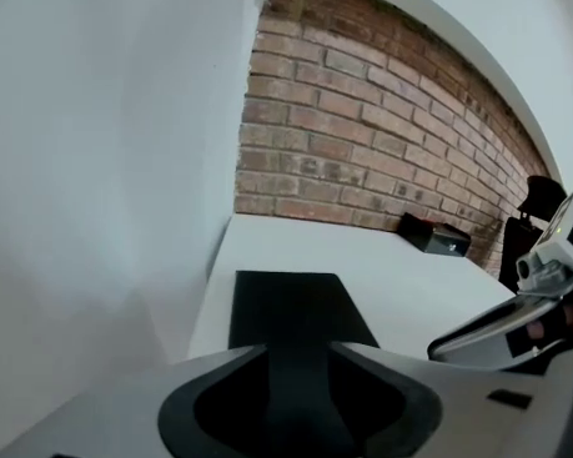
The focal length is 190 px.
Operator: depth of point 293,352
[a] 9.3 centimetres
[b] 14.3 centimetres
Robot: [b] 14.3 centimetres
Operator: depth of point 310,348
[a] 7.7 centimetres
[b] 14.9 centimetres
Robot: [b] 14.9 centimetres
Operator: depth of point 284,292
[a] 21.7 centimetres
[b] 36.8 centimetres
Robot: [a] 21.7 centimetres
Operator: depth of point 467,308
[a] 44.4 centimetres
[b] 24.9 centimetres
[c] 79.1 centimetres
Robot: [b] 24.9 centimetres
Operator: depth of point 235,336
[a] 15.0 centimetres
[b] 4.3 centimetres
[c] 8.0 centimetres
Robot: [a] 15.0 centimetres
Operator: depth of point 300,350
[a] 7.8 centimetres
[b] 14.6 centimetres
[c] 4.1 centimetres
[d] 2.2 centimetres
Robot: [b] 14.6 centimetres
